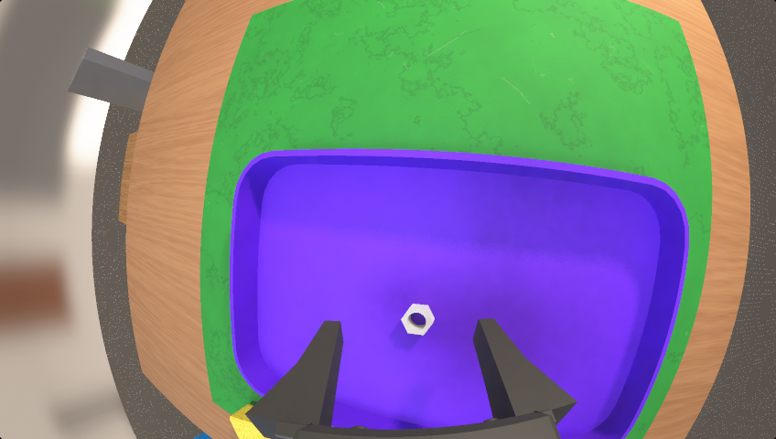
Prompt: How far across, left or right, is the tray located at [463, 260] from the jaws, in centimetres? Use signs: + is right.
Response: 3.2

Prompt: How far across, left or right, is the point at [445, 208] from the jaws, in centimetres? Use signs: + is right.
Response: 2.2

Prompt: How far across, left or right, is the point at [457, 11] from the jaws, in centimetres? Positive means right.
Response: 3.9

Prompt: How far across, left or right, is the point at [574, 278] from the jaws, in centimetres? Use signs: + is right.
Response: 9.6

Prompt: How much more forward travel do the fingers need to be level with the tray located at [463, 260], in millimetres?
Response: 41

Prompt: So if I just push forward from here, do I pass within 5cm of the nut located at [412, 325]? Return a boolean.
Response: true

